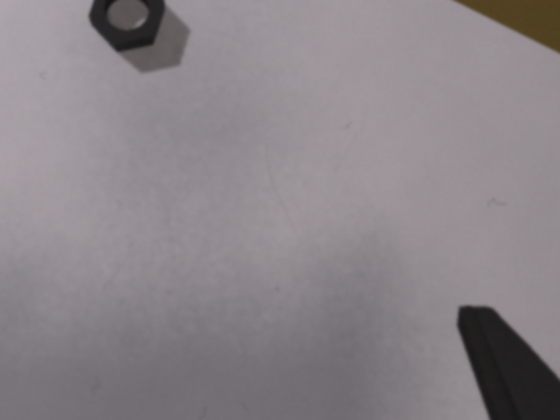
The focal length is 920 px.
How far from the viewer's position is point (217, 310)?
1.151ft

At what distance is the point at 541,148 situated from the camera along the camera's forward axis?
0.371m

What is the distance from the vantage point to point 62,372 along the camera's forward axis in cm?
34.3

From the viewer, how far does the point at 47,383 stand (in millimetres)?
342

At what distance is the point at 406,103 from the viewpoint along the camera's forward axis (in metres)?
0.366

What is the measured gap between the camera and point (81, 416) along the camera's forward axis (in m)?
0.342

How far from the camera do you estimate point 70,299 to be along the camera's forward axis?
0.345 m

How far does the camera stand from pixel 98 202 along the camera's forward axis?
0.349 metres

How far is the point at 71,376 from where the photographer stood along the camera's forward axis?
34.3cm
